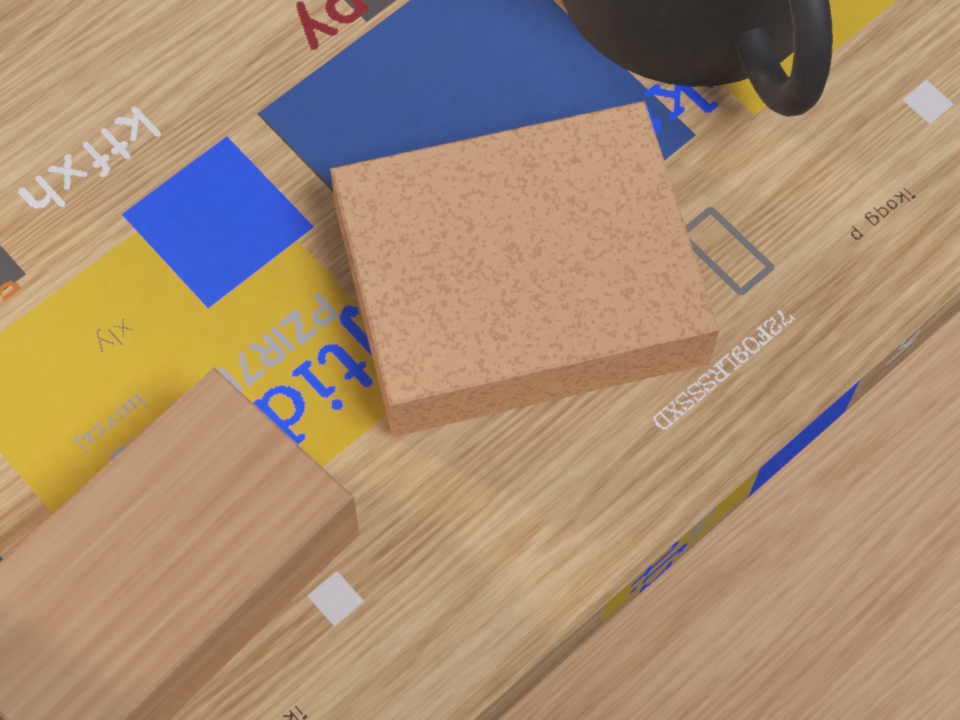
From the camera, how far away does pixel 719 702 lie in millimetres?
1409

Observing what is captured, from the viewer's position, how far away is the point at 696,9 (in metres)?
0.54

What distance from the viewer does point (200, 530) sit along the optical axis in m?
0.49

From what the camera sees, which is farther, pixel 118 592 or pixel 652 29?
pixel 652 29

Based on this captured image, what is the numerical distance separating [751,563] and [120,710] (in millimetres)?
1019

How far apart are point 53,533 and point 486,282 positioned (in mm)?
131

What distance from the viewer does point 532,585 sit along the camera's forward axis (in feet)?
1.71

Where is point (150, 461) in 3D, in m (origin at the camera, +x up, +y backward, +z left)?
(-0.026, -0.499, 0.083)

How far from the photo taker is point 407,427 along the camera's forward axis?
53.2 centimetres

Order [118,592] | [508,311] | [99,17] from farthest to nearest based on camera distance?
[99,17] → [508,311] → [118,592]

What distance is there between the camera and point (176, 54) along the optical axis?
0.58 meters

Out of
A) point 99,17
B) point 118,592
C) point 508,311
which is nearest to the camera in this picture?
point 118,592

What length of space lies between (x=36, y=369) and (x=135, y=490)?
0.07 meters

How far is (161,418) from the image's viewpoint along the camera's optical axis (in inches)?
19.85

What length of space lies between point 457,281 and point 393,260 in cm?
1.8

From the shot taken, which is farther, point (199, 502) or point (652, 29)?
point (652, 29)

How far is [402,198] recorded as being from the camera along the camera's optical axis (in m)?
0.54

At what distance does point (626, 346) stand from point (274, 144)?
12.5cm

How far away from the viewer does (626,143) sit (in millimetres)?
546

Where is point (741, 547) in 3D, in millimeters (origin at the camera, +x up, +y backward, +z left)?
(-138, -1455, -193)

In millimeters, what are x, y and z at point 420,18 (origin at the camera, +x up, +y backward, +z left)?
(102, -590, 18)

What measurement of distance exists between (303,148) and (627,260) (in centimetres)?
10.5
